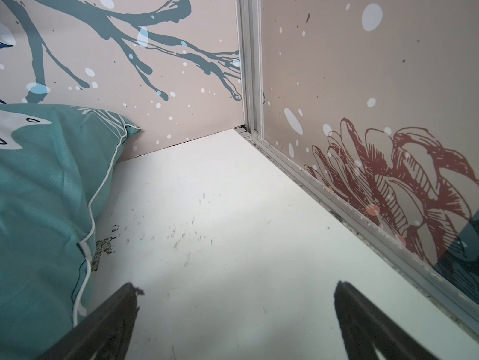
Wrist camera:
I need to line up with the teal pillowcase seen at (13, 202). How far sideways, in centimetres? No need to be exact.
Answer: Looks like 16 cm to the left.
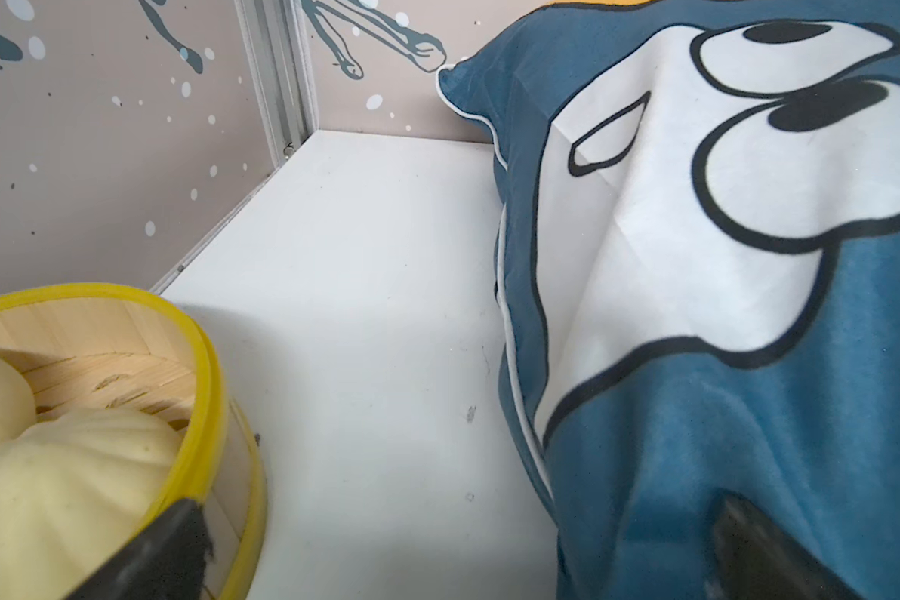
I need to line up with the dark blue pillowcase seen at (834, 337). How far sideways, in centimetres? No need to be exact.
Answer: Looks like 7 cm to the right.
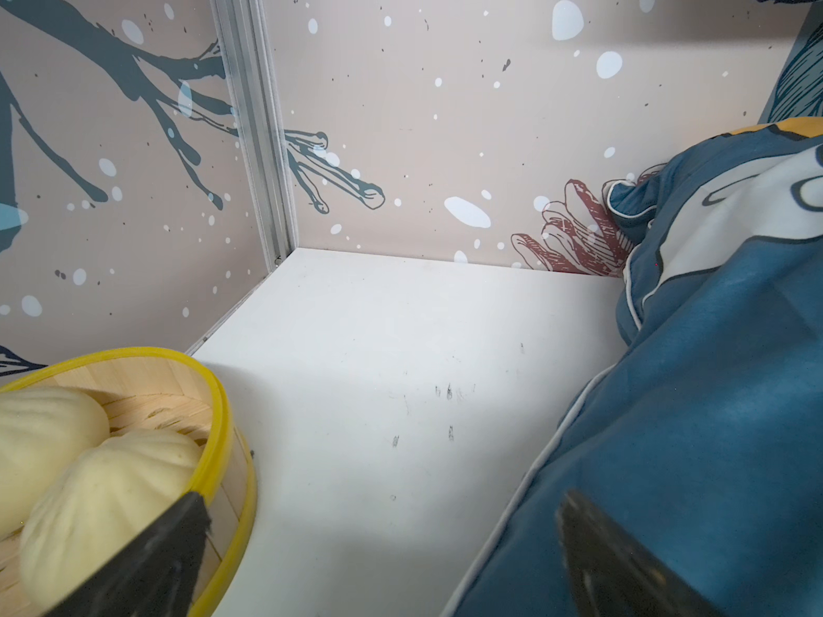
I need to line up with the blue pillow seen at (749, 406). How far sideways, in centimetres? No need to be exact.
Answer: Looks like 12 cm to the right.
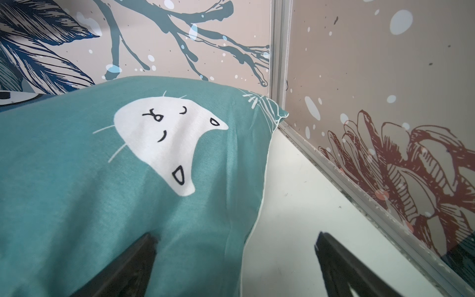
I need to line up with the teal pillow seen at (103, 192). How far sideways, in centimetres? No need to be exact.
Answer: Looks like 7 cm to the left.
